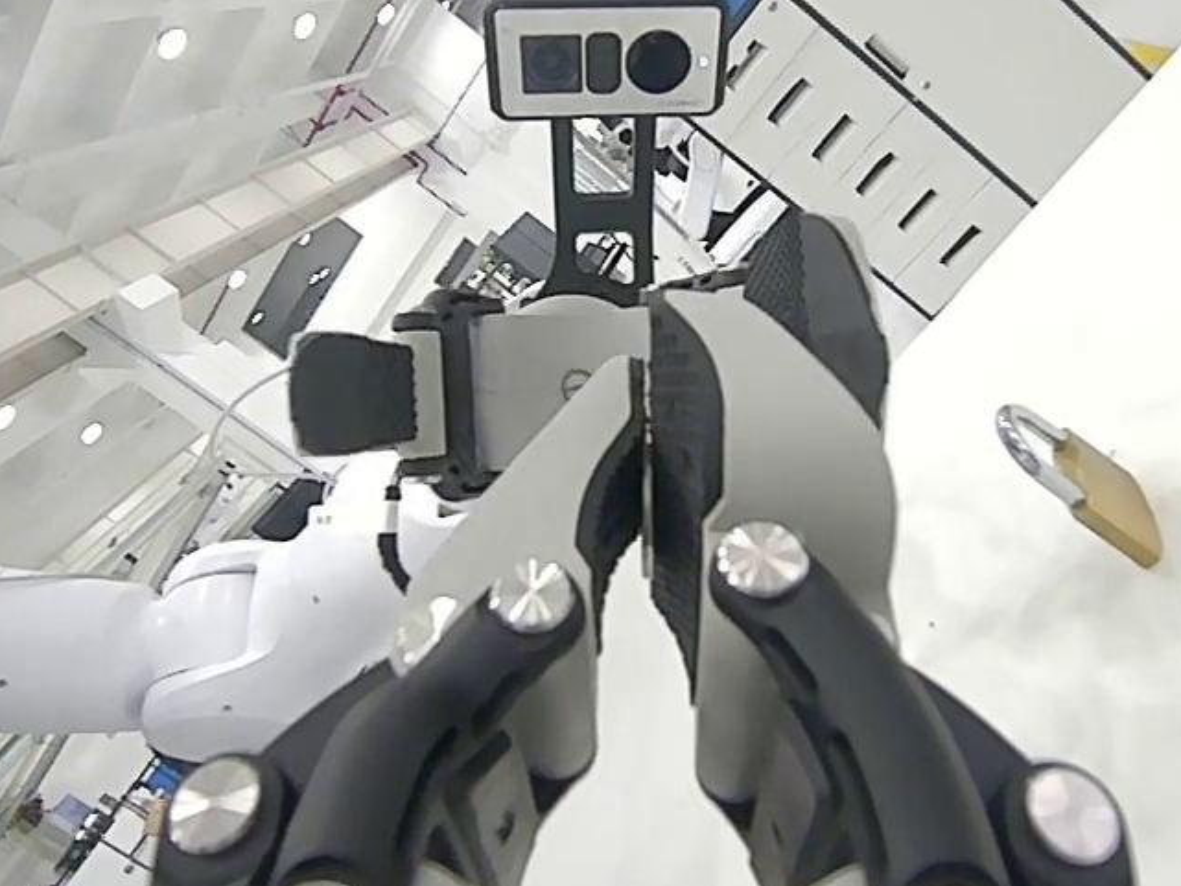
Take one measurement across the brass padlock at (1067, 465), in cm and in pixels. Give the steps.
True size ≈ 6.9 cm
Endpoints: (1002, 407), (1164, 552)
Size in pixels = √((1164 - 1002)² + (552 - 407)²) = 217 px
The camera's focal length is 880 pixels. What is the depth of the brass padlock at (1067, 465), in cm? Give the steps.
Depth = focal length × true size / size in pixels = 880 × 6.9 / 217 = 28.0 cm
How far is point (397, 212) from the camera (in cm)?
594.5
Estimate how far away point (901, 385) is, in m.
0.558
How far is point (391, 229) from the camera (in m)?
5.956
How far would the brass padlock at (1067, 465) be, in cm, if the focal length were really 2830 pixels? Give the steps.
Depth = focal length × true size / size in pixels = 2830 × 6.9 / 217 = 90.0 cm
